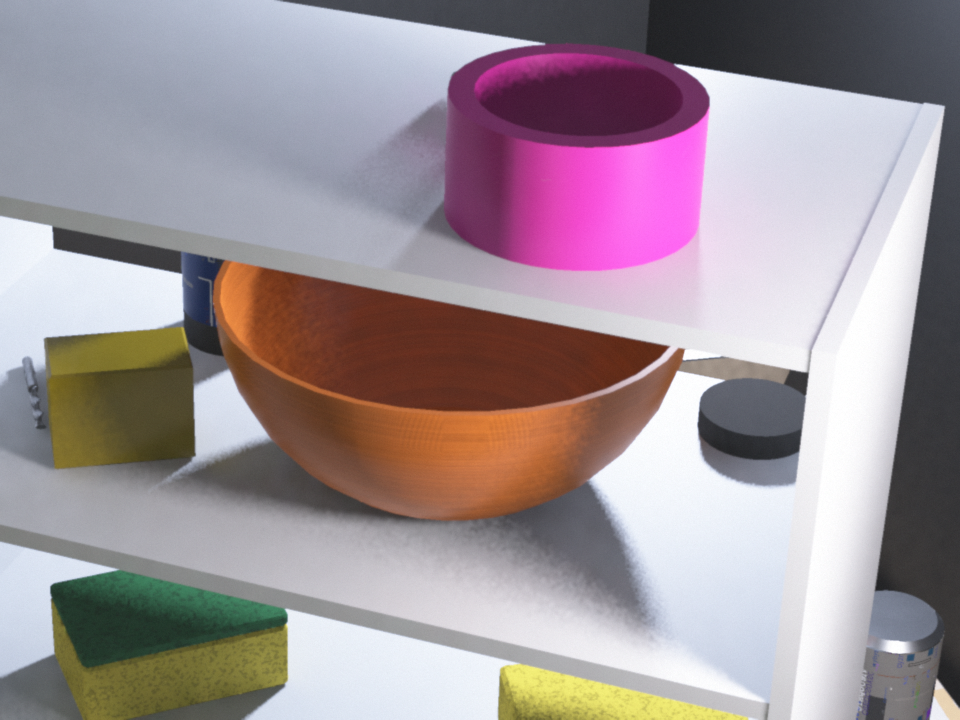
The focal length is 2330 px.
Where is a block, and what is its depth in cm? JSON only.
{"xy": [120, 397], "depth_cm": 96.9}
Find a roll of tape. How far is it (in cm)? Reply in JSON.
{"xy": [570, 177], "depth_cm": 81.2}
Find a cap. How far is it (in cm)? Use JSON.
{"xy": [752, 418], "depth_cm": 101.3}
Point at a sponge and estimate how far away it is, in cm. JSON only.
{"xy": [161, 644], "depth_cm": 105.8}
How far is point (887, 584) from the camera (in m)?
1.467
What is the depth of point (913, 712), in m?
1.209
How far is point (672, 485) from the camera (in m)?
0.987
